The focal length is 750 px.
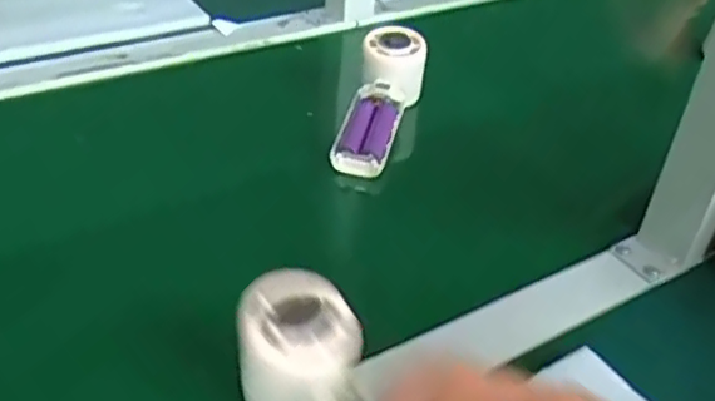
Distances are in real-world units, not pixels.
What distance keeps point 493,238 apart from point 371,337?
0.19m

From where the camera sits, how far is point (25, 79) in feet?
2.15

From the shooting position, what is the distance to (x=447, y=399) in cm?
31.8

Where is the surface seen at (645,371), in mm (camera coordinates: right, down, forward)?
(172, 102, 450)

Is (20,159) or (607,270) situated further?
(20,159)

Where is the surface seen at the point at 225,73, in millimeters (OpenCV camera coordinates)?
(-129, -124, 733)

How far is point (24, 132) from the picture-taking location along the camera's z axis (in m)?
0.65

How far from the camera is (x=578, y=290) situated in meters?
0.53

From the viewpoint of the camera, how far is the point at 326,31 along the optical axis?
0.80 metres

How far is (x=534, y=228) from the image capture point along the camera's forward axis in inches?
25.87

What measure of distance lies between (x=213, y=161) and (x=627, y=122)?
459 mm

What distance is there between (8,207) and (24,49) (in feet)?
0.54

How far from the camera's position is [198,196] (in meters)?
0.72

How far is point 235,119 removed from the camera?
2.434 ft

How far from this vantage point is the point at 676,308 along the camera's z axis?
0.48m

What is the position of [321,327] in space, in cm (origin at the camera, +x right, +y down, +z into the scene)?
(-1.8, 6.4, 38.2)

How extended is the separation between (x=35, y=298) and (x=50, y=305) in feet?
0.04

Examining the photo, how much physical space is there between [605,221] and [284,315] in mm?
318

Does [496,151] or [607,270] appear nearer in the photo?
[607,270]

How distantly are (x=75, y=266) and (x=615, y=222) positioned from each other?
454 millimetres
